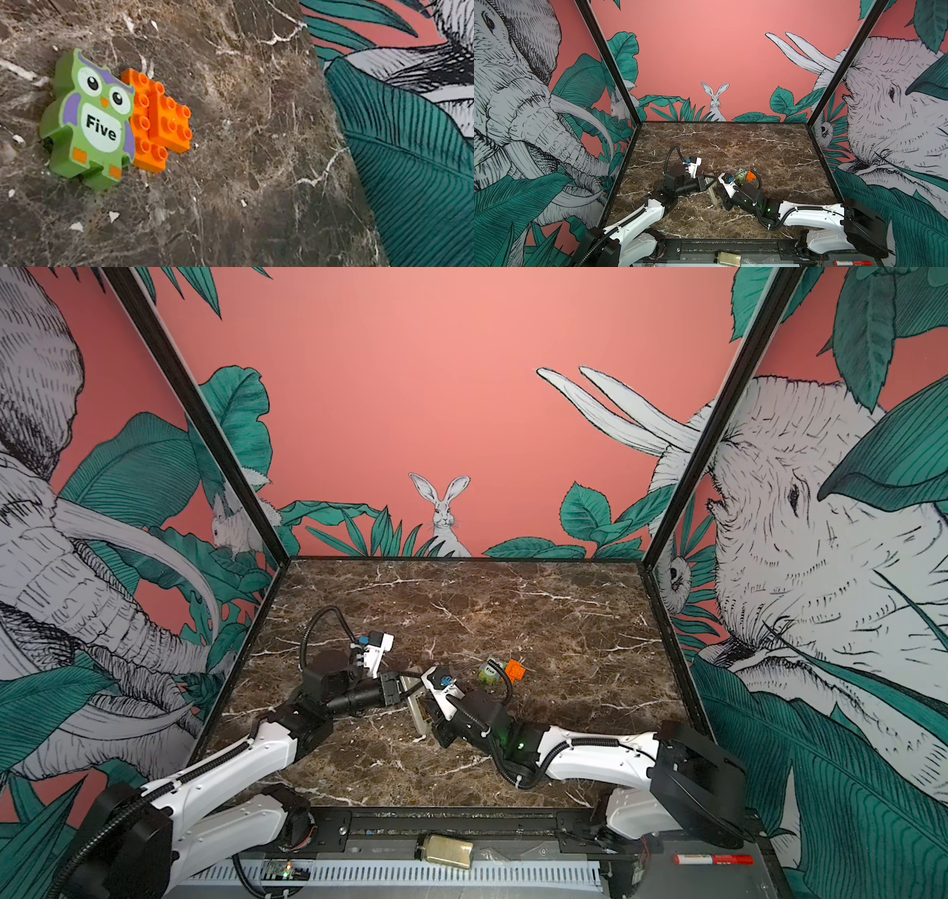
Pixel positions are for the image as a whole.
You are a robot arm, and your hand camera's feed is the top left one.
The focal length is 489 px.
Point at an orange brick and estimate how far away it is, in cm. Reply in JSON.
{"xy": [162, 123], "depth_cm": 33.3}
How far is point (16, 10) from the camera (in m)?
0.28
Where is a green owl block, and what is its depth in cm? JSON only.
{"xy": [89, 123], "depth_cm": 28.1}
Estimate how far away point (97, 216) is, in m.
0.29
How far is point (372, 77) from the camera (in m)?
0.74
